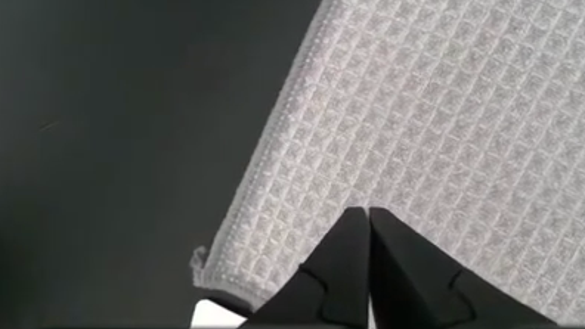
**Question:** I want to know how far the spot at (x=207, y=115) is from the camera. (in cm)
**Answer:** The spot at (x=207, y=115) sits about 17.9 centimetres away.

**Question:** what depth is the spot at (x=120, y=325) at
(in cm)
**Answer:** About 19.8 centimetres.

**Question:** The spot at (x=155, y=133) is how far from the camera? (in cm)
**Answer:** Around 18.6 centimetres.

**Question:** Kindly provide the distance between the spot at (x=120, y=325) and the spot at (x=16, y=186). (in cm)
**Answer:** Looks like 7.2 centimetres.

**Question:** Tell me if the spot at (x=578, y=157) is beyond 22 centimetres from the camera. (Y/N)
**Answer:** N.

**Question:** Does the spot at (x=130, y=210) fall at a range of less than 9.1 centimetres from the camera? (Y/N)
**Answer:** N.

